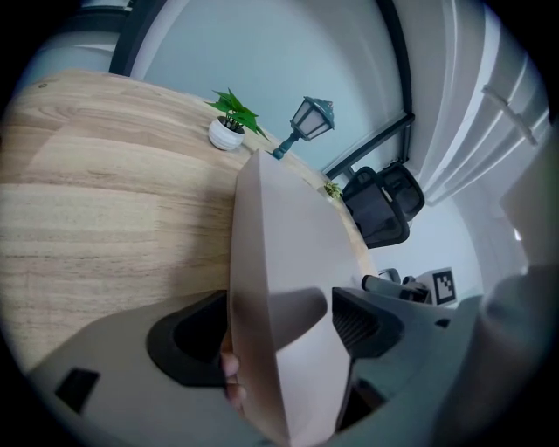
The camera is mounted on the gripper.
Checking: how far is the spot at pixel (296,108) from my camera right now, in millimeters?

approx. 648 millimeters

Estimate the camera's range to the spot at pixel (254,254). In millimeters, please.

approx. 85 millimeters

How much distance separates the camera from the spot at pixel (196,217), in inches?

approx. 4.9 inches

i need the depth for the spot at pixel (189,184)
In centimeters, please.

approx. 13.4 centimeters

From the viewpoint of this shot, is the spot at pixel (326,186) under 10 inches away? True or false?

false

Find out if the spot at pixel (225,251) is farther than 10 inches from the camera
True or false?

false

